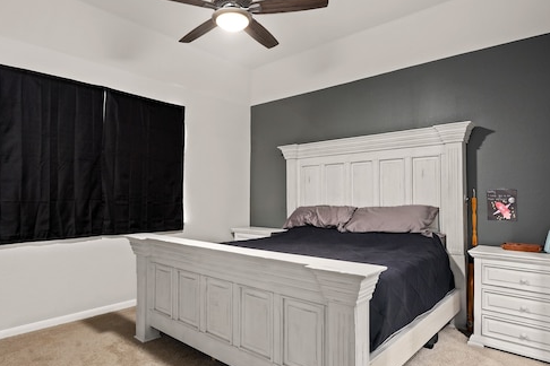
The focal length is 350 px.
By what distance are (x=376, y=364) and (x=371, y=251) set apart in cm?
103

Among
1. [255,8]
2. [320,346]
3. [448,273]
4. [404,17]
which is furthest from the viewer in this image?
[404,17]

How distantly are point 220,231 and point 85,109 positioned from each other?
209cm

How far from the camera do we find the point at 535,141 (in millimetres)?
2883

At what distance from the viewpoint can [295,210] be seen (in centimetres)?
400

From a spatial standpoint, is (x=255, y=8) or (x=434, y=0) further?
(x=434, y=0)

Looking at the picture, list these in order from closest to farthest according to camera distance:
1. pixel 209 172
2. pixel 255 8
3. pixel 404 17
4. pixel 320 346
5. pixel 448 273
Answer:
pixel 320 346
pixel 255 8
pixel 448 273
pixel 404 17
pixel 209 172

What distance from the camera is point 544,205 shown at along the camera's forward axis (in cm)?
282

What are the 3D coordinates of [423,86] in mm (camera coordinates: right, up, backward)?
(1443, 937, -3513)

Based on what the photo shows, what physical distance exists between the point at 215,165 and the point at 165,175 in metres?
0.76

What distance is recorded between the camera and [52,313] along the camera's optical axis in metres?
2.97

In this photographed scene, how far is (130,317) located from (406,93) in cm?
344

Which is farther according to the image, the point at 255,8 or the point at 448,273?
the point at 448,273

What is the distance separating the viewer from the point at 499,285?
255 cm

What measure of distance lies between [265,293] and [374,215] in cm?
184

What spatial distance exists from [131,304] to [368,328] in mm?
2833

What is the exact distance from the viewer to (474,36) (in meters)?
3.22

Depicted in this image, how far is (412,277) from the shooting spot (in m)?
2.13

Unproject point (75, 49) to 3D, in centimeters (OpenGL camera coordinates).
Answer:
(-183, 122, -322)

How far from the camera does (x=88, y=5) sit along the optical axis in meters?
3.29

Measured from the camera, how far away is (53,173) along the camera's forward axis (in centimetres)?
302

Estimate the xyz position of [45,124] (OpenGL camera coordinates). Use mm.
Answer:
(-1965, 496, -2981)
